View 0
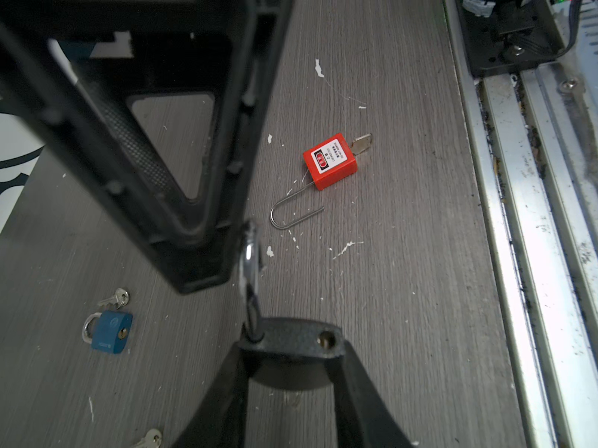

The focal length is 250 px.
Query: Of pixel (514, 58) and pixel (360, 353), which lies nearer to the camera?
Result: pixel (360, 353)
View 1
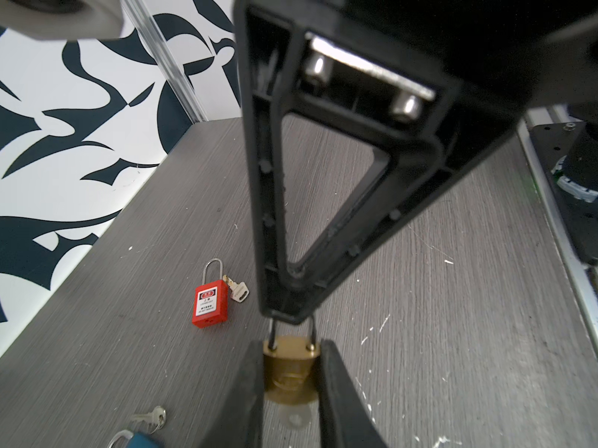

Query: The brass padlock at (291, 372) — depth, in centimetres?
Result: 9.1
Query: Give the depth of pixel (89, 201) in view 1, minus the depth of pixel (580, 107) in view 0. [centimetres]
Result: 30.0
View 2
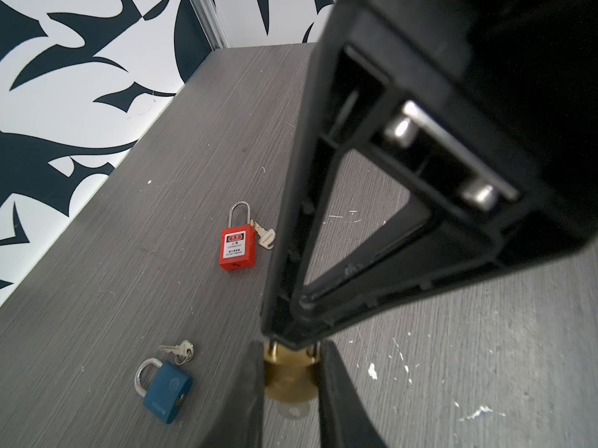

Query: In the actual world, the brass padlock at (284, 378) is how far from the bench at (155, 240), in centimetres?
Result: 35.1
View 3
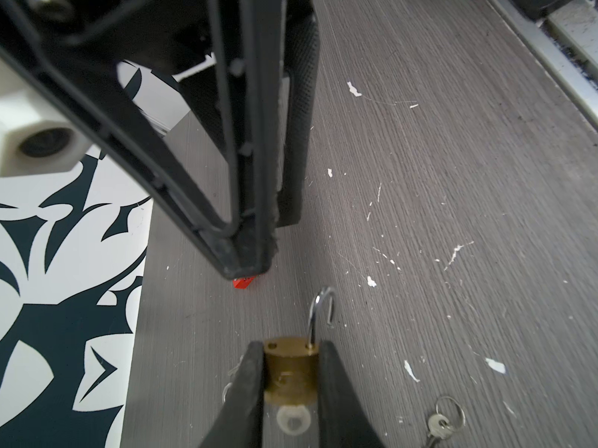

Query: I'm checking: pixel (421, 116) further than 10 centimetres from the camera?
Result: yep
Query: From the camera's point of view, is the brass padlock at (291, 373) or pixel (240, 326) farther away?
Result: pixel (240, 326)
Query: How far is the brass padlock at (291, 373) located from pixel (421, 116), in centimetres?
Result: 27.4
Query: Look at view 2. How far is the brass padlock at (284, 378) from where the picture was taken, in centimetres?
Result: 7.7
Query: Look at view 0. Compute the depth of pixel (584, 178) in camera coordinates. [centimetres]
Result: 20.4
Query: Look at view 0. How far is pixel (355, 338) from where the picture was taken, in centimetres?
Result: 21.5
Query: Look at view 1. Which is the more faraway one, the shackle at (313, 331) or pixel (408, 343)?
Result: pixel (408, 343)
